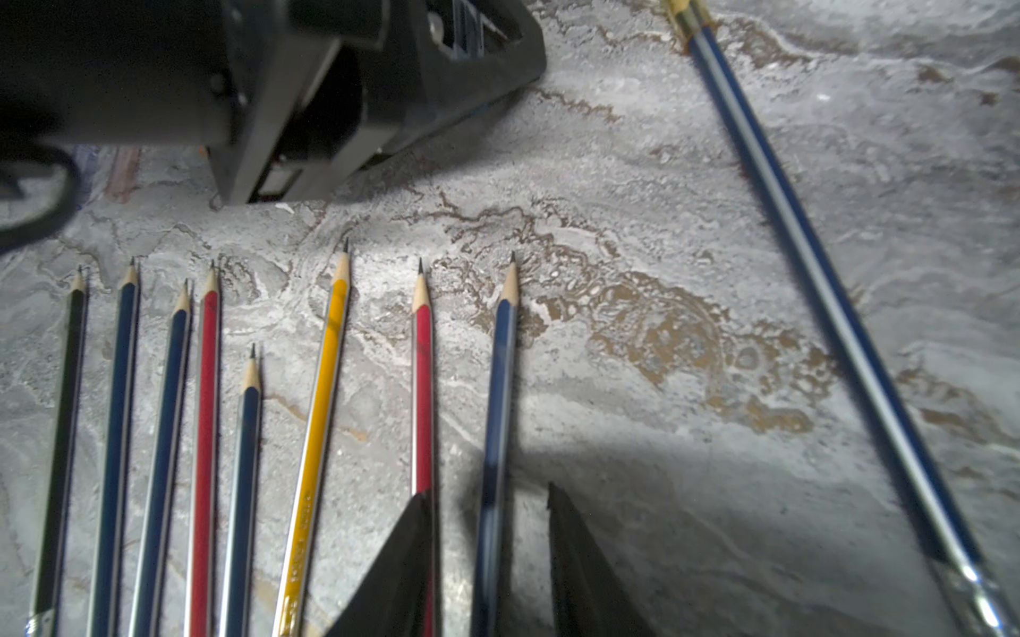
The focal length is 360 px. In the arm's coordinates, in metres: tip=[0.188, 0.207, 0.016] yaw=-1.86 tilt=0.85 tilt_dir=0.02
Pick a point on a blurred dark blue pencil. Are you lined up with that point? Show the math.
Blurred dark blue pencil: at (499, 385)
Spot straight below the gripper: (506, 509)
Offset right in the picture: about -0.001 m
Offset up in the picture: about 0.033 m
Picture right, in the arm's axes = (cos(yaw), sin(yaw)) = (cos(-1.86), sin(-1.86)) = (-0.285, -0.958)
Picture up, in the arm's axes = (-sin(yaw), cos(yaw)) = (0.958, -0.285)
Move = offset right * picture right + offset up * picture up = -0.001 * (-0.285, -0.958) + 0.033 * (0.958, -0.285) = (0.032, -0.008) m
Target = tip + move = (0.188, 0.207) + (0.032, -0.008) = (0.220, 0.199) m
Length of the move = sqrt(0.032^2 + (-0.008)^2) = 0.033 m
Lined up (within 0.02 m)? 0.033 >= 0.02, so no
